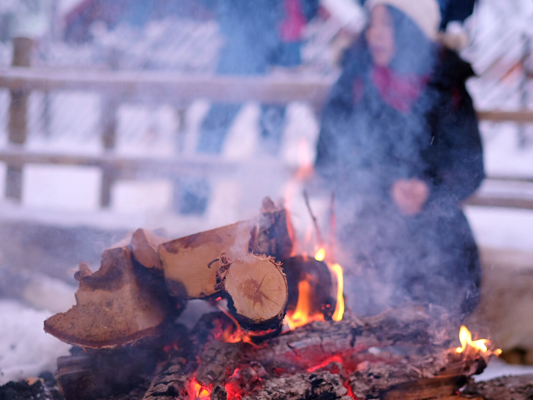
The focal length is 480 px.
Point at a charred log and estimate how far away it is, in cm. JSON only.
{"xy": [314, 282], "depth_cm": 84.3}
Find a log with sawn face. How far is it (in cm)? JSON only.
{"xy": [208, 247], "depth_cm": 77.5}
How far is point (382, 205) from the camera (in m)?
1.153
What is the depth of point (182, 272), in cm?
78.0
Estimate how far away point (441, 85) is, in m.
1.120
